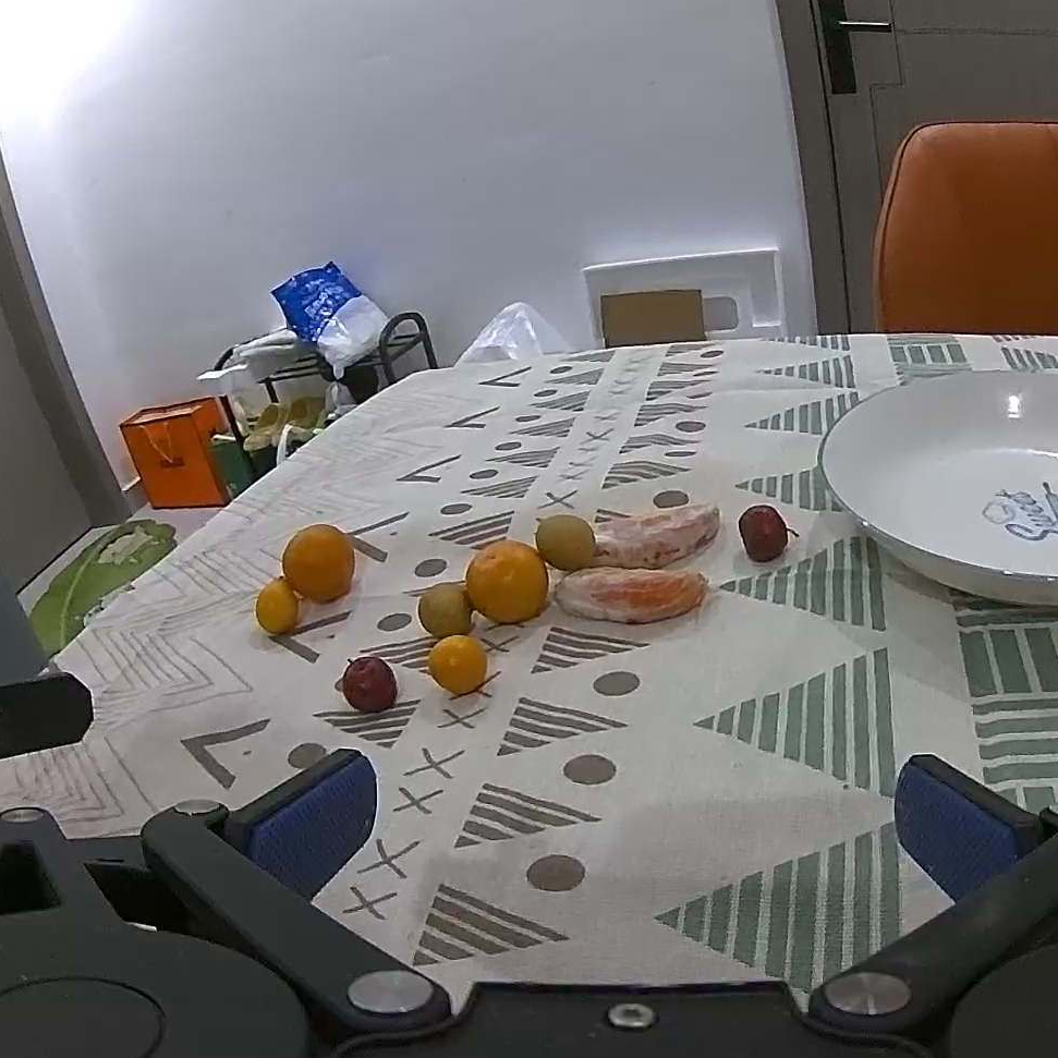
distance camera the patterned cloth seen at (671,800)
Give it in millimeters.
272 millimeters from the camera.

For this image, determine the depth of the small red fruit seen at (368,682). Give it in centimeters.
33.5 centimeters from the camera.

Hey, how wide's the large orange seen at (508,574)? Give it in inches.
I'd put it at 1.5 inches.

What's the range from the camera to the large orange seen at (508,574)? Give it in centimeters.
Roughly 36.7 centimeters.

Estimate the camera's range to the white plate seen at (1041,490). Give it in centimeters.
Roughly 38.4 centimeters from the viewpoint.

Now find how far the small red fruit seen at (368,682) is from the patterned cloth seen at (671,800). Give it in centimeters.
I'd say 14.5 centimeters.

